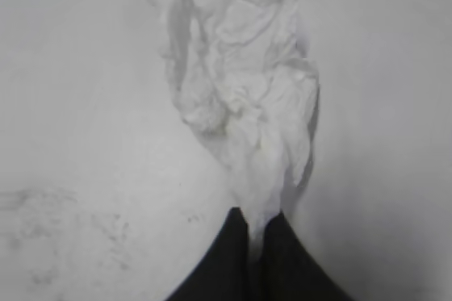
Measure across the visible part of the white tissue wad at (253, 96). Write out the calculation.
Physical size ≈ 4.7 cm
Edges: (180, 114), (317, 82)
Size in pixels = √((317 - 180)² + (114 - 82)²) = 141 px
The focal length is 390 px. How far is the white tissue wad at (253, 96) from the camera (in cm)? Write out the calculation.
Distance = focal length · physical size / size in pixels = 390 · 4.7 / 141 = 13.0 cm
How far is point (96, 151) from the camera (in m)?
0.14
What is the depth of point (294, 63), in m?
0.13
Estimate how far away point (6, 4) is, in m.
0.14
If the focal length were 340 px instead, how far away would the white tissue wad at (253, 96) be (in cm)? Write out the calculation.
Distance = focal length · physical size / size in pixels = 340 · 4.7 / 141 = 11.3 cm
